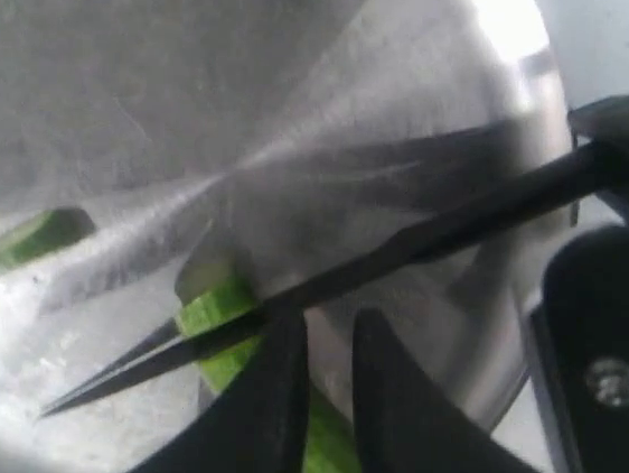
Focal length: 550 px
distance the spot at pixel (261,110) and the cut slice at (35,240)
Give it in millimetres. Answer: 78 mm
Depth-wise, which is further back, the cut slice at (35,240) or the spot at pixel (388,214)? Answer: the spot at pixel (388,214)
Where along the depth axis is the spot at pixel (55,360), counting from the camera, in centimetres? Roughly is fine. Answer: 17 cm
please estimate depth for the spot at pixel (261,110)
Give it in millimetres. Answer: 181 mm
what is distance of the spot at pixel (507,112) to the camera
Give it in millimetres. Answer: 211 mm
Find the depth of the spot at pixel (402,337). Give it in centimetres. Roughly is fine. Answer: 20 cm
